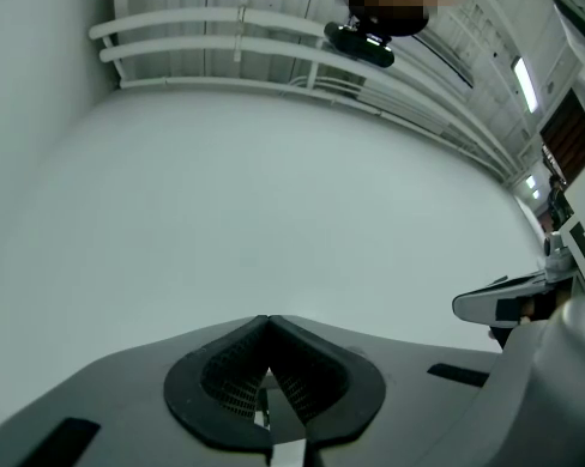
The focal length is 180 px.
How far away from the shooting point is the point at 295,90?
1052mm

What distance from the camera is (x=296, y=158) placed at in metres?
0.72

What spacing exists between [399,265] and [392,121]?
1469 mm

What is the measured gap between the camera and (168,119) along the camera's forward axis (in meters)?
0.67

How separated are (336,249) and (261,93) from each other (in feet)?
3.89

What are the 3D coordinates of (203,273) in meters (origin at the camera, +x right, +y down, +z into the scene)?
(-0.205, 0.096, 0.383)

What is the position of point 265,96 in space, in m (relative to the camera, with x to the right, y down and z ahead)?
(-0.153, -0.934, 1.037)

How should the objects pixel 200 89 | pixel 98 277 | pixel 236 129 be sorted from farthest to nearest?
pixel 200 89
pixel 236 129
pixel 98 277

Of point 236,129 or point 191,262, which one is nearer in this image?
point 191,262

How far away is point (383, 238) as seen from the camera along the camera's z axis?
2.023ft

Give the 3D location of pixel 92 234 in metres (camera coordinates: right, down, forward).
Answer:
(-0.545, 0.007, 0.321)

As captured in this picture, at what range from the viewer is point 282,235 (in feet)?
1.66

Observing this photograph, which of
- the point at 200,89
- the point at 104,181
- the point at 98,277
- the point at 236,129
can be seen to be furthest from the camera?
the point at 200,89

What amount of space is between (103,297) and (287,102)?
1359 millimetres

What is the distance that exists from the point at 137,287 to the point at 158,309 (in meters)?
0.08

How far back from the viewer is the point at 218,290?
14.80 inches

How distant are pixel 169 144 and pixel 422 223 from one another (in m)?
1.13

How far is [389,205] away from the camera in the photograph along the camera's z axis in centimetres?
73.2

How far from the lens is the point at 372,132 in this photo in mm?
1130

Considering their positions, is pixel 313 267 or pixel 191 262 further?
pixel 313 267

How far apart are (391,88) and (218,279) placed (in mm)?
1708

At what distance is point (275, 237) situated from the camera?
19.40 inches

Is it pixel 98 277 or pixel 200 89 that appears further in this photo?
pixel 200 89
